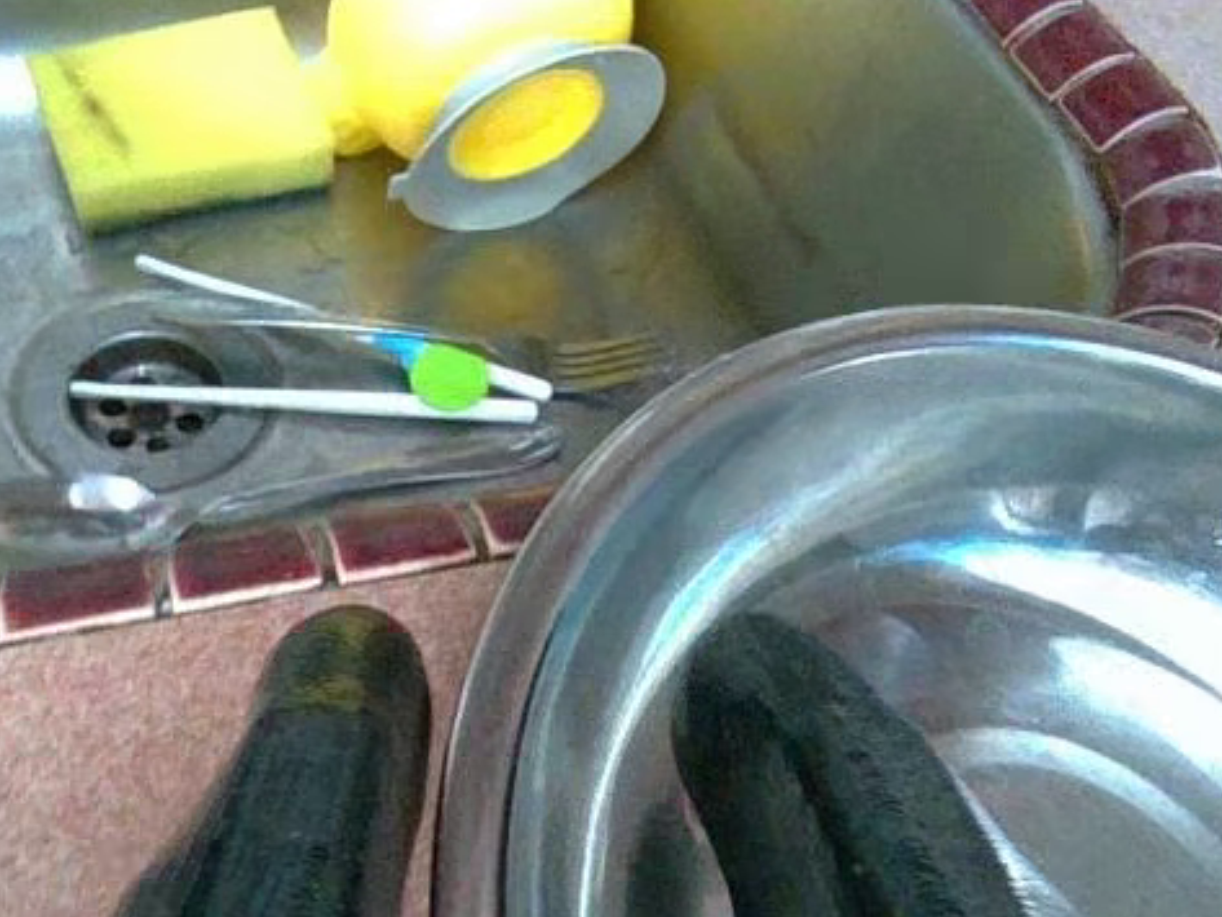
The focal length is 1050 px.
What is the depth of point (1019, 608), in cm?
14.2
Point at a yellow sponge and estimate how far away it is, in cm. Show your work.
Position in the image: (187, 114)
Endpoints: (56, 144), (312, 92)
Span in the image = √((312 - 56)² + (144 - 92)²) = 261 px
Physical span ≈ 8.4 cm
Distance from the camera = focal length × physical span / span in the image = 1050 × 8.4 / 261 = 33.8 cm
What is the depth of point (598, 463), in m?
0.112
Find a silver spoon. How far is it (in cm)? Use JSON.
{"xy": [24, 525], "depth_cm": 27.7}
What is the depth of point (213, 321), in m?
0.338
